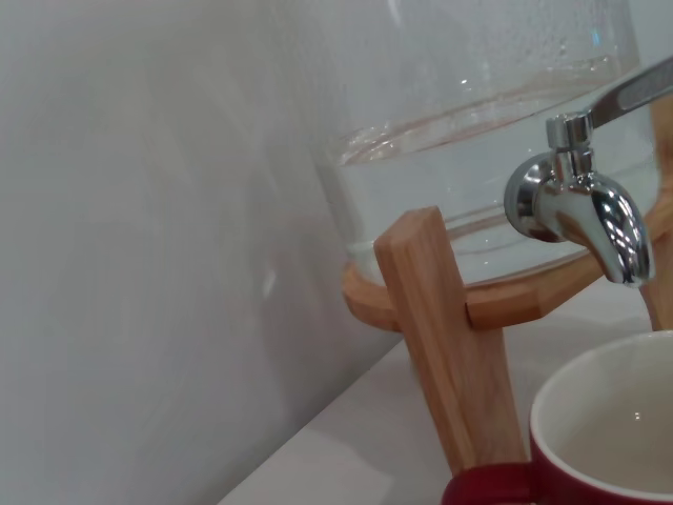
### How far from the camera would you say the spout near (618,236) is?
7.8 inches

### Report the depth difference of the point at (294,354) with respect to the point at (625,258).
8.2 inches

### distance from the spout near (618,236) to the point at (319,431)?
9.3 inches

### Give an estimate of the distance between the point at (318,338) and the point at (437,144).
8.0 inches

